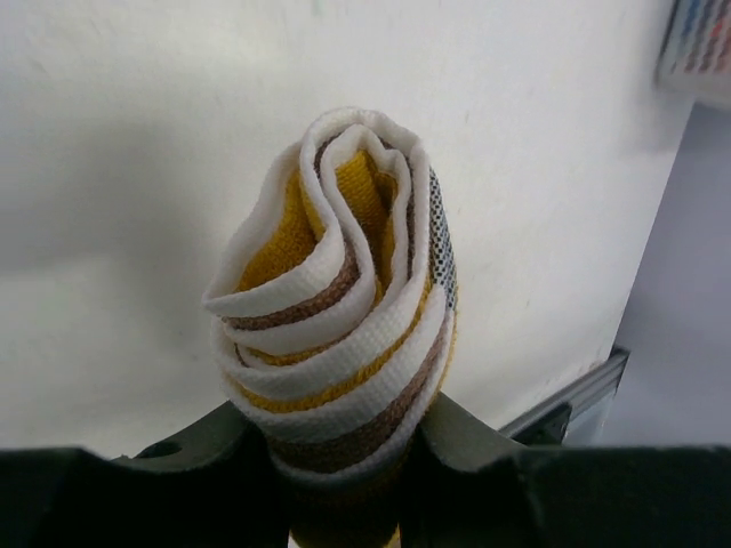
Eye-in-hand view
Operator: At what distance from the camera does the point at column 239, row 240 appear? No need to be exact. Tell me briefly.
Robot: The point at column 239, row 240 sits 9 centimetres from the camera.
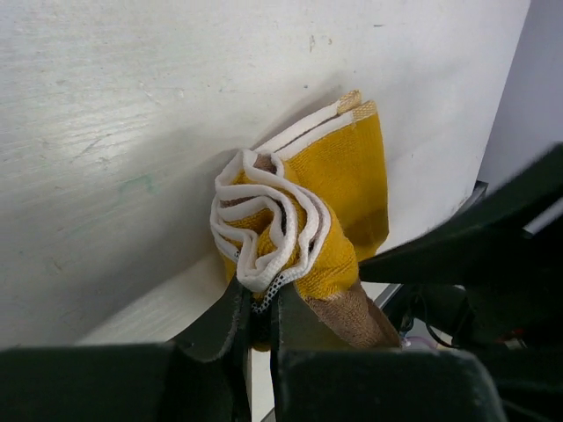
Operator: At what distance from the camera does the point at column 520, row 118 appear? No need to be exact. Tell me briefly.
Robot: The point at column 520, row 118 sits 56 centimetres from the camera.
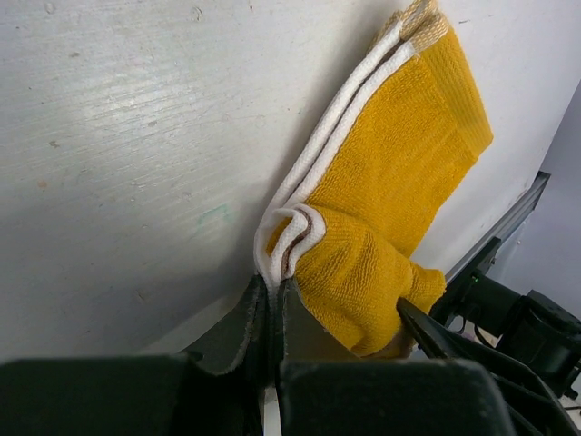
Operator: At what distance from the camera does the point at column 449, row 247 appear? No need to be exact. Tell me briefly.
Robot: The point at column 449, row 247 sits 37 centimetres from the camera.
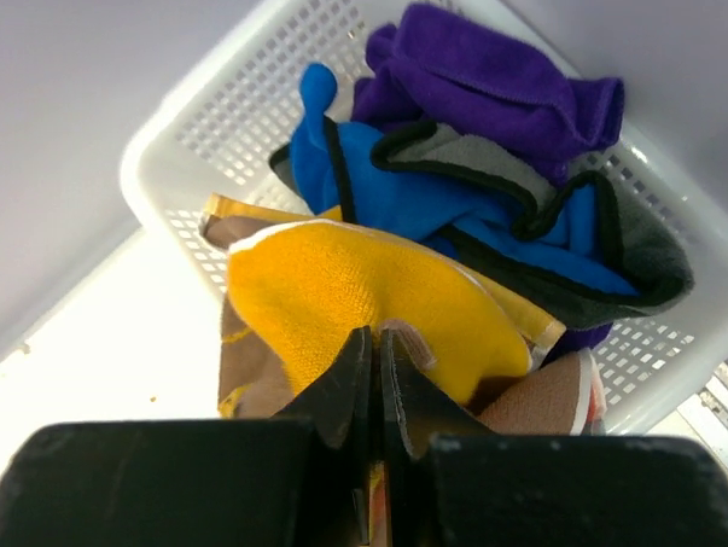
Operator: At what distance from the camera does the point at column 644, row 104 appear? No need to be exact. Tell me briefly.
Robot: The point at column 644, row 104 sits 24 centimetres from the camera.
